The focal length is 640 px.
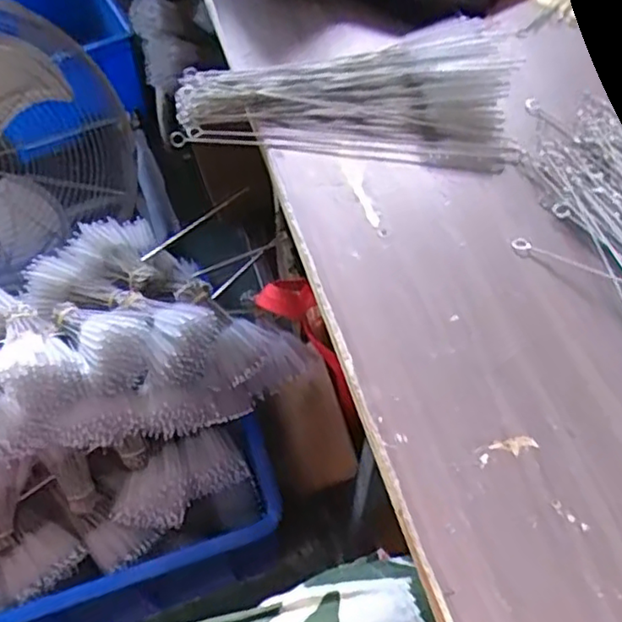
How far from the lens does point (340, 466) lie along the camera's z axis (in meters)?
0.771

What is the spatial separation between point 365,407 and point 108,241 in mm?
567

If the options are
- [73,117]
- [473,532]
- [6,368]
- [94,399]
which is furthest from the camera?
[73,117]

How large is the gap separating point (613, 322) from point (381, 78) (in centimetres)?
23.5

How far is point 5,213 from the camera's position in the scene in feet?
3.298

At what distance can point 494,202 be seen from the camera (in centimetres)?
42.9

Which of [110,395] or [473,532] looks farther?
[110,395]

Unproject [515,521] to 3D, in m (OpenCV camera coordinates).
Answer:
(0.102, 0.105, 0.316)

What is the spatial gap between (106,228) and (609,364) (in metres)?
0.637

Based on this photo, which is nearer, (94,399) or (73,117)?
(94,399)

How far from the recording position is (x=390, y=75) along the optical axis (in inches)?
18.26

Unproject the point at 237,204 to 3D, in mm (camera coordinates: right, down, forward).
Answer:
(-136, -197, 1183)

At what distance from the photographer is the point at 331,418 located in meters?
0.780

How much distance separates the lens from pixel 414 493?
32.3 centimetres

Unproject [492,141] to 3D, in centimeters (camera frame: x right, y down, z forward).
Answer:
(12.8, -11.9, 44.9)

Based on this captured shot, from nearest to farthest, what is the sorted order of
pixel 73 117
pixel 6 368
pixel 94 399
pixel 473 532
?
1. pixel 473 532
2. pixel 6 368
3. pixel 94 399
4. pixel 73 117

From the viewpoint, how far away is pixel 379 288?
38.9 centimetres

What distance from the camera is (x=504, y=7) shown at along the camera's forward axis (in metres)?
0.521

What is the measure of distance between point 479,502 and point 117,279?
0.592 metres

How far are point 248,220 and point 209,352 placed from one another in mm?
548

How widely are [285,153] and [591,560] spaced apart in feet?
1.021

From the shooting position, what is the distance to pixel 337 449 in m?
0.775
